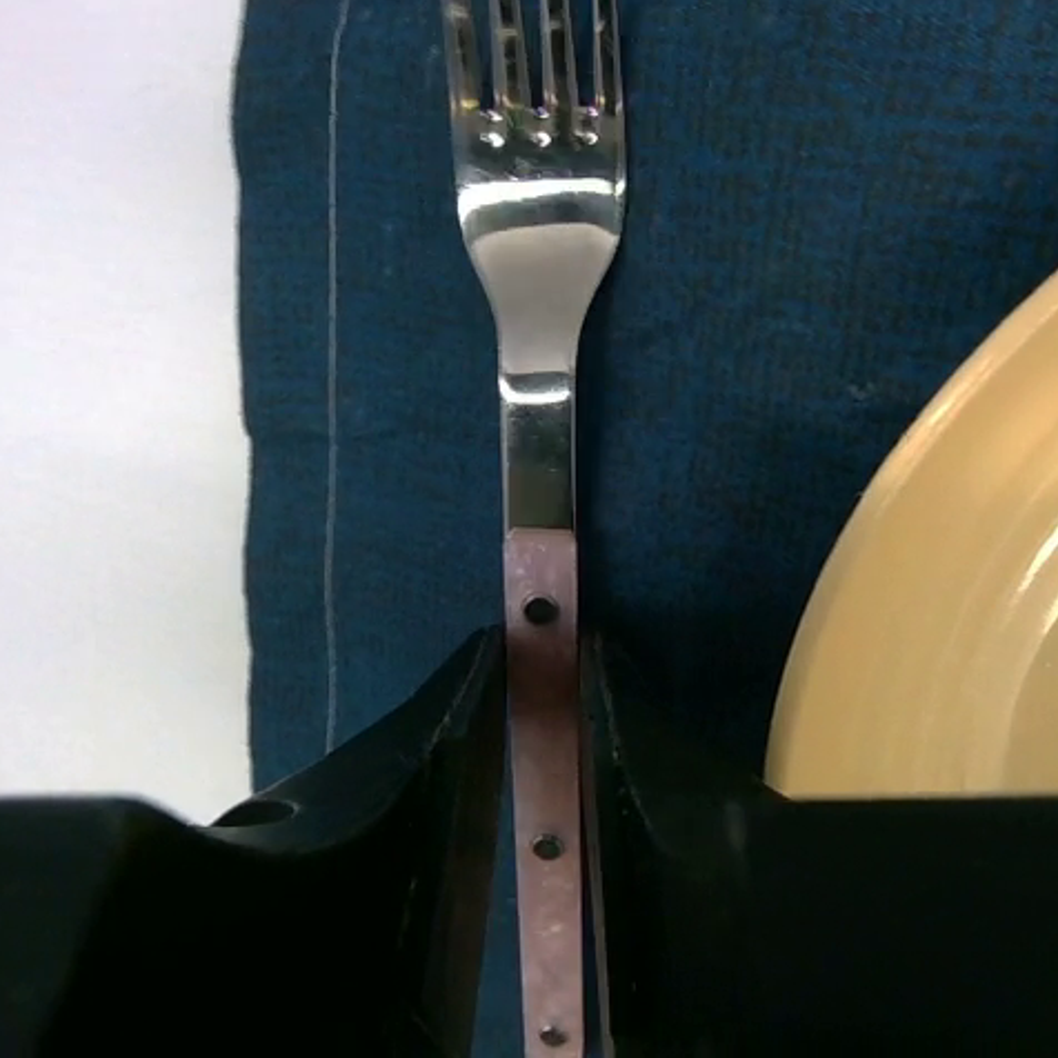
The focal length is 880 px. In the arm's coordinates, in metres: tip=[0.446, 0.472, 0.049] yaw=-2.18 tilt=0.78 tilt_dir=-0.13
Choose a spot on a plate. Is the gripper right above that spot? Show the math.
Plate: at (1045, 603)
Spot straight below the gripper: (542, 644)
Error right in the picture ≈ 0.074 m
Error up in the picture ≈ 0.014 m
Picture right, in the arm's axes = (cos(yaw), sin(yaw)) = (cos(-2.18), sin(-2.18)) = (-0.572, -0.820)
Picture up, in the arm's axes = (-sin(yaw), cos(yaw)) = (0.820, -0.572)
Move = error right * picture right + error up * picture up = 0.074 * (-0.572, -0.820) + 0.014 * (0.820, -0.572) = (-0.031, -0.069) m
Target = tip + move = (0.446, 0.472) + (-0.031, -0.069) = (0.415, 0.403) m
Distance to move = sqrt((-0.031)^2 + (-0.069)^2) = 0.076 m
Lined up (within 0.02 m)? 0.076 >= 0.02, so no
